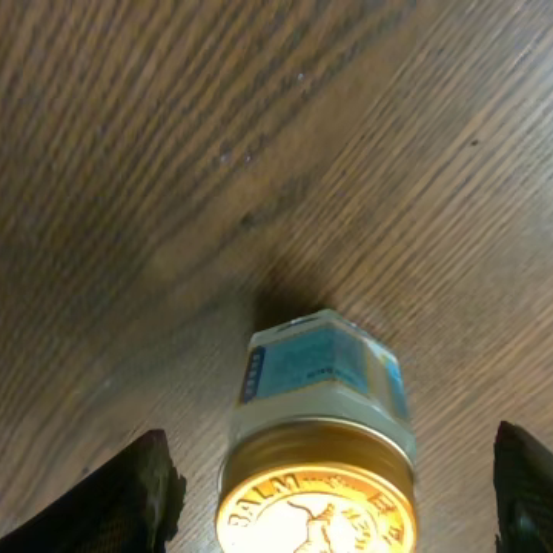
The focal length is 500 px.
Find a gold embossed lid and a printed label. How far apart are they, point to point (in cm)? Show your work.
Gold embossed lid: at (326, 501), depth ≈ 8.9 cm
Printed label: at (315, 358), depth ≈ 11.1 cm
Difference in the image plane ≈ 2.2 cm
Depth difference = 11.1 − 8.9 = 2.2 cm
Straight-line distance = √(difference in the image plane² + depth difference²) = √(2.2² + 2.2²) = 3.1 cm
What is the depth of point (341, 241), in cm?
12.3
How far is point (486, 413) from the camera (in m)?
0.15
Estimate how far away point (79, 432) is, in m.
0.15
